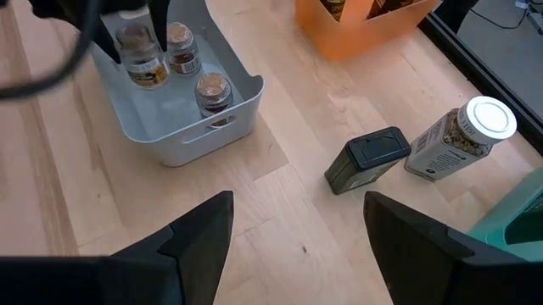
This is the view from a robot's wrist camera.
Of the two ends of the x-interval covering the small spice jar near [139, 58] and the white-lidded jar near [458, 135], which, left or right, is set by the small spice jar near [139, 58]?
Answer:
left
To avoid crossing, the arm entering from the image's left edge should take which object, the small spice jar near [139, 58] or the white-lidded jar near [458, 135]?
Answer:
the small spice jar
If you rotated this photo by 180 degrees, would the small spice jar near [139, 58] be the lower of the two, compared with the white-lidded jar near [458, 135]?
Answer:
yes
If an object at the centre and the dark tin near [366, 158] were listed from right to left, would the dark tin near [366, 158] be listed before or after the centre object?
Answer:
before
